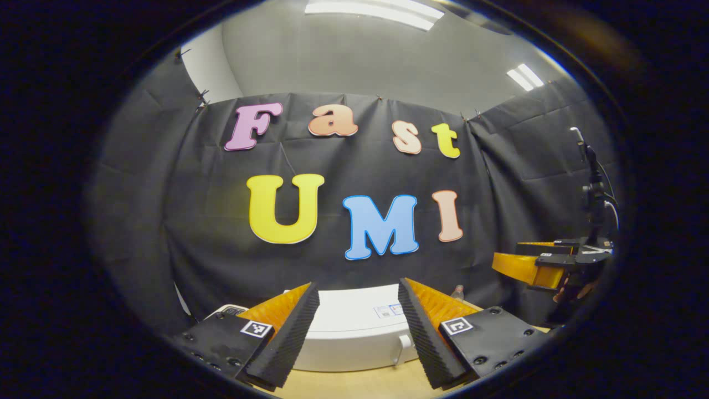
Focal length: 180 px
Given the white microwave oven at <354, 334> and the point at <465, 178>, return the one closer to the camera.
the white microwave oven at <354, 334>
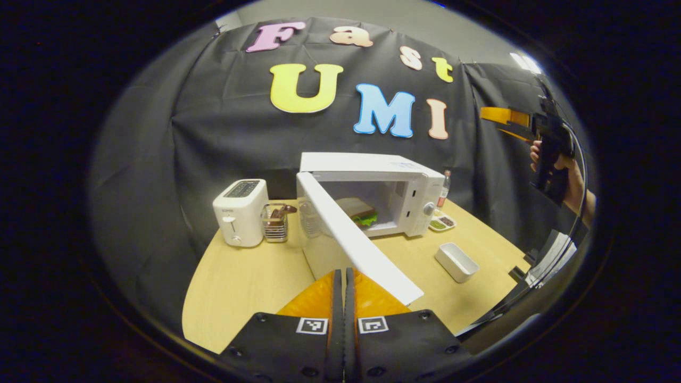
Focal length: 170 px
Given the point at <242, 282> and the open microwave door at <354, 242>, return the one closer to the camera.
the open microwave door at <354, 242>
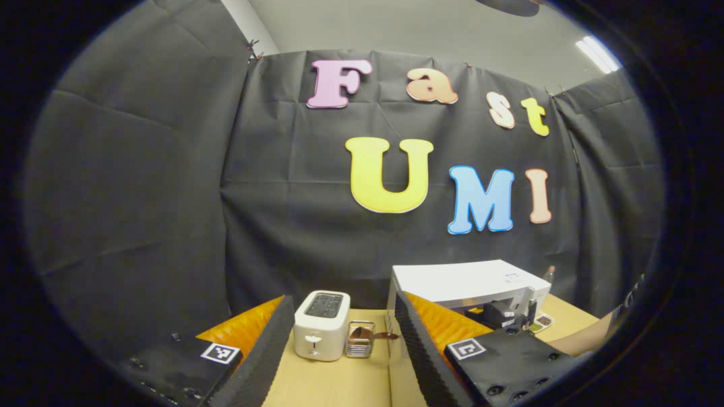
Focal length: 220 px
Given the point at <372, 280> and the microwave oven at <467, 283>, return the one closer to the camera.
the microwave oven at <467, 283>
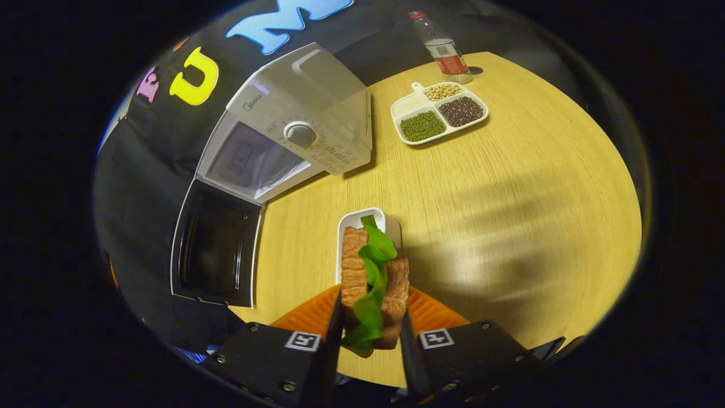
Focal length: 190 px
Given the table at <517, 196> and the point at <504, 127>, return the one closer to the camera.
the table at <517, 196>
